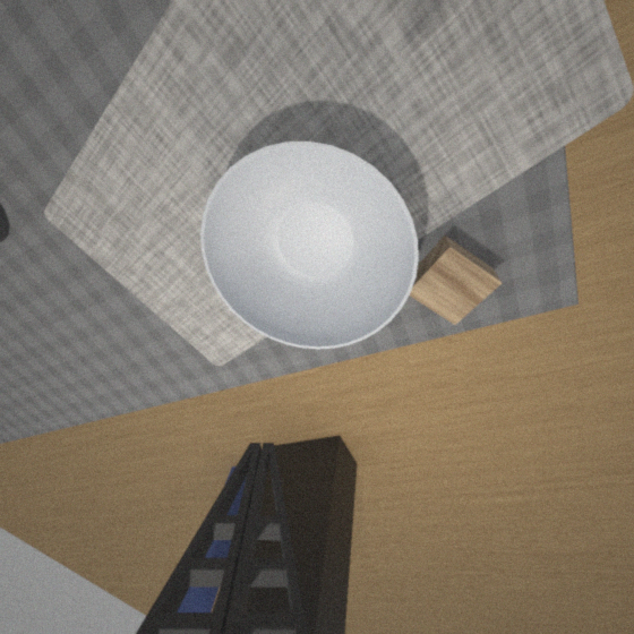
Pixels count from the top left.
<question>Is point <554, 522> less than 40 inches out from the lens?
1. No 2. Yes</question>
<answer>1</answer>
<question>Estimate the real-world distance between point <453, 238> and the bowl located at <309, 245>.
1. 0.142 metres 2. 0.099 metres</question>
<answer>1</answer>
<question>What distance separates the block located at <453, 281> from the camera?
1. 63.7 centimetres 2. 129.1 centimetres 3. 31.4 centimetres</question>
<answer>3</answer>
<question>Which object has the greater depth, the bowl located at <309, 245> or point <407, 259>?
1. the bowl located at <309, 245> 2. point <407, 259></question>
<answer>1</answer>
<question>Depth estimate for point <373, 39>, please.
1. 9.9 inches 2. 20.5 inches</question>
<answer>1</answer>
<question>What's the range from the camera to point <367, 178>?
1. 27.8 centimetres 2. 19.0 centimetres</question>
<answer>1</answer>
